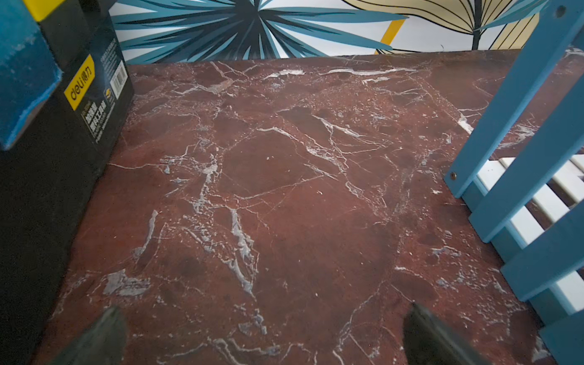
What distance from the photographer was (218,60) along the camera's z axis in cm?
40.8

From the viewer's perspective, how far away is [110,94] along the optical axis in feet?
0.814

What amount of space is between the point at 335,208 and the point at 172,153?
16.1 cm

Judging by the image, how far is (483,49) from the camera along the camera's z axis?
47.7 cm

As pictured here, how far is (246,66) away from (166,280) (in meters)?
0.280

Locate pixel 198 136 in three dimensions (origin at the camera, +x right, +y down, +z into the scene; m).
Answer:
(-0.098, -0.045, 0.282)

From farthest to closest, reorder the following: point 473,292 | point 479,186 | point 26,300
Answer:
point 479,186 > point 473,292 > point 26,300

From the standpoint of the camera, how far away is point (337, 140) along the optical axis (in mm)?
293

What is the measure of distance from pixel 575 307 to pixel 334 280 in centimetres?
13.5

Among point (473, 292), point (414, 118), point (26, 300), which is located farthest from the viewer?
point (414, 118)

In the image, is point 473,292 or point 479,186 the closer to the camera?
point 473,292

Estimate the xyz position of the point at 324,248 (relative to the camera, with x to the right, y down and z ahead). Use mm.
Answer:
(23, 45, 219)

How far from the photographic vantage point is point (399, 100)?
0.342 metres

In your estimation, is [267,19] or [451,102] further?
[267,19]

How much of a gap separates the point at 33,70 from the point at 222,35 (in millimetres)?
289

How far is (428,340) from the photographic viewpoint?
8.9 cm

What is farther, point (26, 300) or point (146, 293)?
point (146, 293)

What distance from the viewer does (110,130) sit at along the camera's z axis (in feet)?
0.808

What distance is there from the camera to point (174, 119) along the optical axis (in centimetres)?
29.5

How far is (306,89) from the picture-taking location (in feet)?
1.136

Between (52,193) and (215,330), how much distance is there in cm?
13.2

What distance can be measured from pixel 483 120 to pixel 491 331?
13.2cm

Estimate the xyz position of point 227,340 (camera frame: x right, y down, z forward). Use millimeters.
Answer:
(-40, 89, 177)
